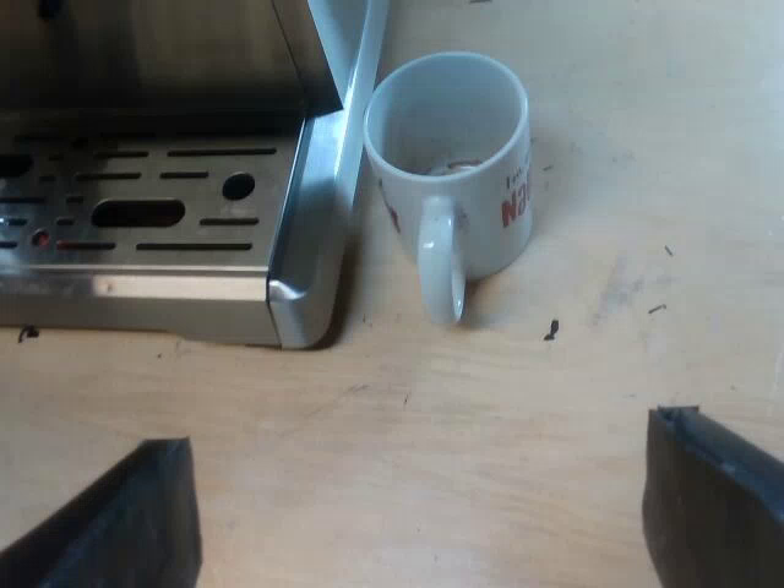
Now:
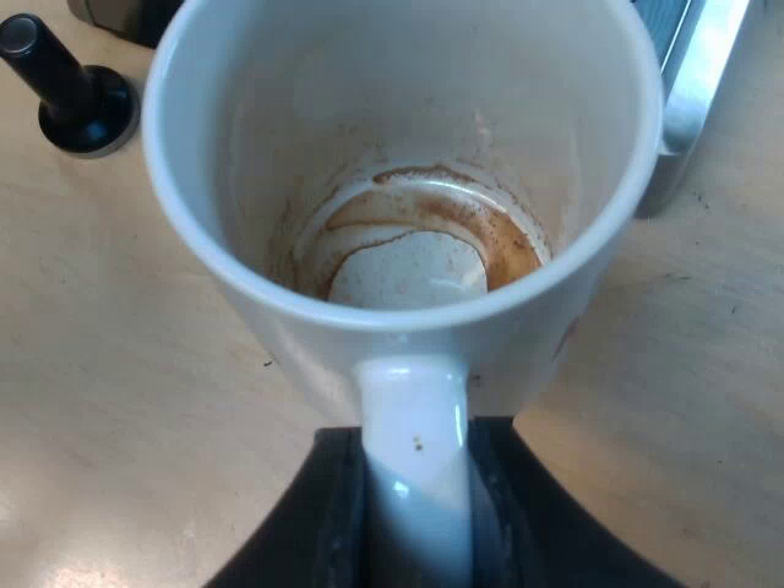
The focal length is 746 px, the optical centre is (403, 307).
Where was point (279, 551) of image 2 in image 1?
on the gripper
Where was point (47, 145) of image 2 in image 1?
out of view
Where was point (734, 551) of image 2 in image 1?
out of view
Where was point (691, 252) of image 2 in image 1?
[364, 356]
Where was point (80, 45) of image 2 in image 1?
out of view
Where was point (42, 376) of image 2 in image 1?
out of view
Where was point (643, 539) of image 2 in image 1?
out of view
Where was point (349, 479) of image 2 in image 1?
on the gripper
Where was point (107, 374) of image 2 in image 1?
out of view
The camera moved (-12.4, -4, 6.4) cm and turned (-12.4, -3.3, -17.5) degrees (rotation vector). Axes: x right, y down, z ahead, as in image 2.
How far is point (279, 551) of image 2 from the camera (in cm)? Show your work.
In image 1: it moves with the camera, so can't triangulate
Estimated depth ≈ 7.7 cm
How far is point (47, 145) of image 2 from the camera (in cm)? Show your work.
In image 1: out of view, so can't triangulate
Estimated depth ≈ 40.0 cm
